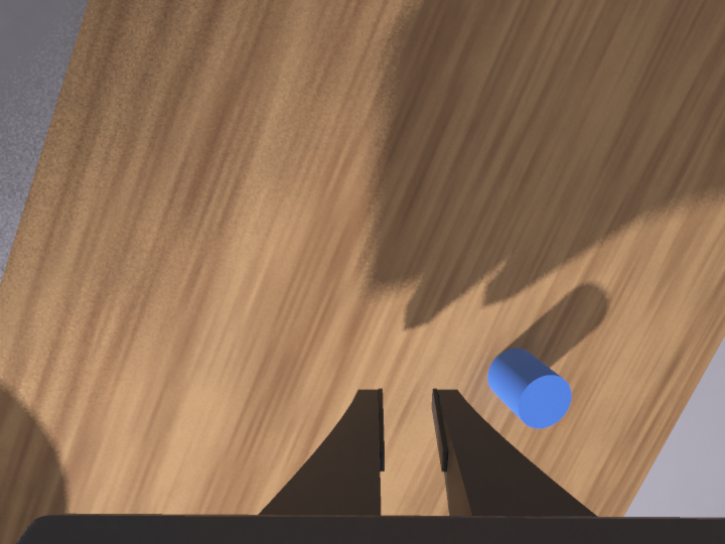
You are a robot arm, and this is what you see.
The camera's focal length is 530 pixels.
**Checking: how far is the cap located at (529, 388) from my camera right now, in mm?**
About 160mm.

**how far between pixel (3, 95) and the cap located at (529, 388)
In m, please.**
About 0.160m.

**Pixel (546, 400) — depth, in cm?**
About 16.3cm.

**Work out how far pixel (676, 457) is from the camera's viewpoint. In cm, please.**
About 21.4cm.

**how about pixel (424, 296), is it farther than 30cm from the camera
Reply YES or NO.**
NO.

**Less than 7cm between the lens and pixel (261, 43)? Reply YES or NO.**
NO.

